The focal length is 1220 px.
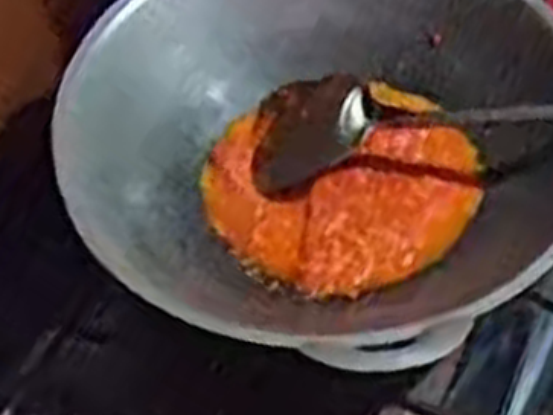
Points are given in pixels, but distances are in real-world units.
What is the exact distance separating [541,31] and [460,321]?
0.892ft

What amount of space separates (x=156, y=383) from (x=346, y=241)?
0.299m

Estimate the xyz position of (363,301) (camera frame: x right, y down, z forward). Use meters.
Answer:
(0.058, 0.063, 0.812)

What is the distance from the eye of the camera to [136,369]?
1053 millimetres

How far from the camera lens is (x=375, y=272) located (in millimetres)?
820

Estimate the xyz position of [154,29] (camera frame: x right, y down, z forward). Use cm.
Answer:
(-8.4, -12.3, 86.2)

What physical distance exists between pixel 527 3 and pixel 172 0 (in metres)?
0.253

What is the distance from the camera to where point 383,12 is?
91.3 centimetres

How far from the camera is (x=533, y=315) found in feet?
2.762

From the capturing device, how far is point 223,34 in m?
0.897

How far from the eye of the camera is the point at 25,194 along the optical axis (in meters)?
1.023

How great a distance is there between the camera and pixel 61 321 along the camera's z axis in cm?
103.9

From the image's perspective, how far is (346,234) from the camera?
834 mm

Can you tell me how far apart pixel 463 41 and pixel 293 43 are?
4.99 inches

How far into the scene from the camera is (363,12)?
91.5 centimetres

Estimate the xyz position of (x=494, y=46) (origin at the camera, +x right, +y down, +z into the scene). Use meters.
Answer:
(0.160, -0.118, 0.893)

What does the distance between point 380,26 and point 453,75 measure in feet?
0.215
